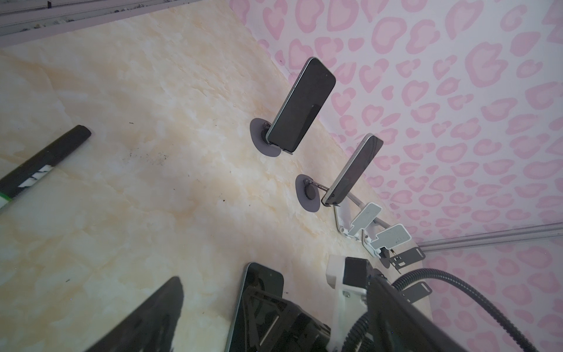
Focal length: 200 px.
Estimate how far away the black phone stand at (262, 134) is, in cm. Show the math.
Physical size ≈ 8.2 cm
Edges: (255, 118), (271, 156)
Size in pixels = √((271 − 255)² + (156 − 118)²) = 41 px
Distance = focal length × physical size ÷ size in pixels = 200 × 8.2 ÷ 41 = 40.0 cm
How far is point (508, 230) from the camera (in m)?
0.694
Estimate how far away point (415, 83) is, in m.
0.515
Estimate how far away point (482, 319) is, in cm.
63.8
